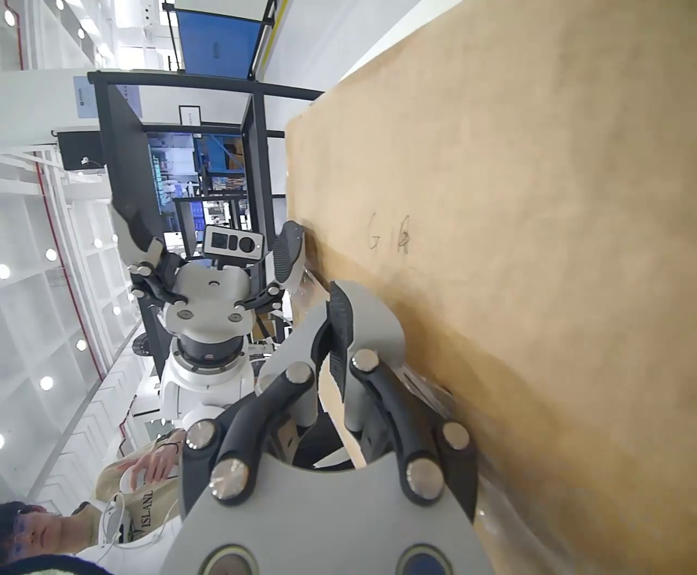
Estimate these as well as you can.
(1) How far is pixel (448,185) from me, looking through this camera (mm)?
Solution: about 80 millimeters
(2) How long would a straight line from pixel (499,86) to pixel (551,433) be (mm)?
Solution: about 87 millimeters
(3) What's the additional depth of pixel (103,73) compared with pixel (499,86) (mm)?
Solution: about 392 millimeters
(4) Tell me the distance from the viewpoint to pixel (551,433). In mm, please.
Solution: about 63 millimeters
(5) how far away is pixel (369,177) from the camera in this shot
In mm, please.
Solution: about 119 millimeters
(6) Could you estimate how far pixel (201,69) is from the camera (mm)?
Solution: about 2395 millimeters
(7) Along the viewing direction, how far away is pixel (77,99) (mm)?
Solution: about 2339 millimeters
(8) Let me check the distance from pixel (103,73) to pixel (77,99). In mm, please.
Solution: about 3290 millimeters
